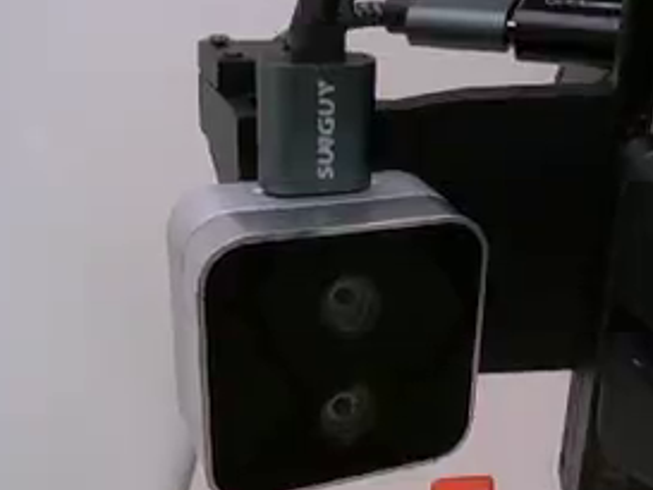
farther from lens, pixel <300, 292> or pixel <113, 237> = Pixel <113, 237>.
farther from lens, pixel <627, 304> or pixel <51, 474> = Pixel <51, 474>.
farther from lens, pixel <580, 350> or pixel <252, 22> = Pixel <252, 22>.
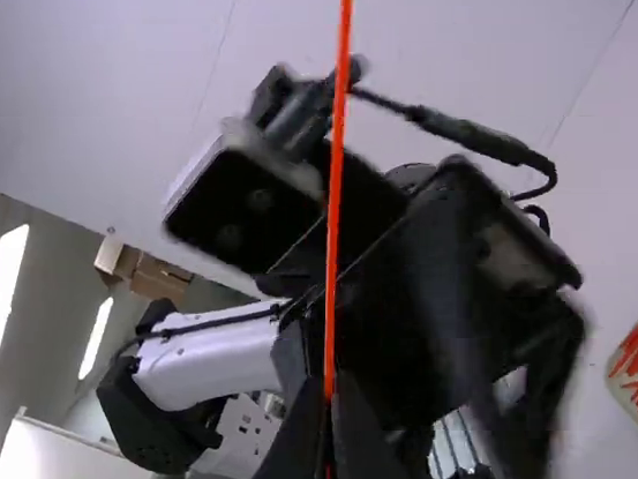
farther from lens, pixel <139, 390> or pixel <74, 238> = Pixel <74, 238>.
farther from lens, pixel <425, 34> or pixel <57, 233> = Pixel <57, 233>.
farther from lens, pixel <622, 5> or pixel <124, 305> = Pixel <124, 305>.
